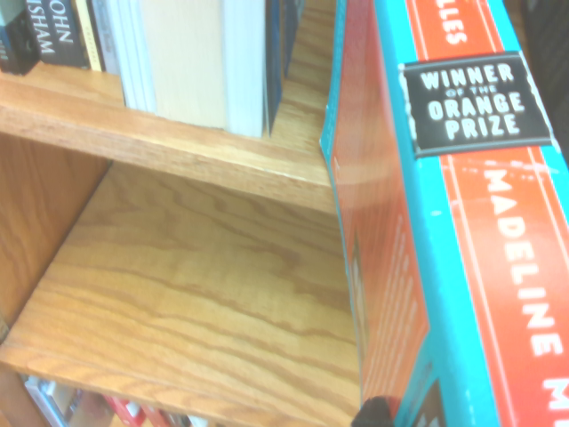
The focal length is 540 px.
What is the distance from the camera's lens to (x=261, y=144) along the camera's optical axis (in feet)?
0.905

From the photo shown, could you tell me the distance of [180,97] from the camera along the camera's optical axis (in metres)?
0.267

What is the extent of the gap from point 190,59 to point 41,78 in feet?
0.309

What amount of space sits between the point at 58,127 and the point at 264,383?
372 mm

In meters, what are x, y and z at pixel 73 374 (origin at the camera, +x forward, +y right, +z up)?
(0.545, -0.213, -0.167)

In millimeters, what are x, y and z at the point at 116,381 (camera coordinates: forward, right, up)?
(545, -170, -173)

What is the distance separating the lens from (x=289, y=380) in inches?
22.15

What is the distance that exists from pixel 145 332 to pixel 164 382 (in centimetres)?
6.1

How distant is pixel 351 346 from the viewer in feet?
1.958

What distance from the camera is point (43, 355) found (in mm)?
554

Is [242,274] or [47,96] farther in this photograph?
[242,274]

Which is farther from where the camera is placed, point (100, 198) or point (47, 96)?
point (100, 198)

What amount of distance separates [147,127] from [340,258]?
0.438 m

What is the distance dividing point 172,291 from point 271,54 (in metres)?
0.413

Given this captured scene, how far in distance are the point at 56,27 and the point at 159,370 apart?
1.246ft

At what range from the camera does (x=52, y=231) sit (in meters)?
0.618

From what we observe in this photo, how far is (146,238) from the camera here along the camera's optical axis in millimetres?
661

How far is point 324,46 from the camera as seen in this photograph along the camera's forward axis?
0.344 metres

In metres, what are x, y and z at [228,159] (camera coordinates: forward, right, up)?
(0.265, -0.028, 0.024)

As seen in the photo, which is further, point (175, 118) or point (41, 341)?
point (41, 341)

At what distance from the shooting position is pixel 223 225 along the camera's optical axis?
68.8cm
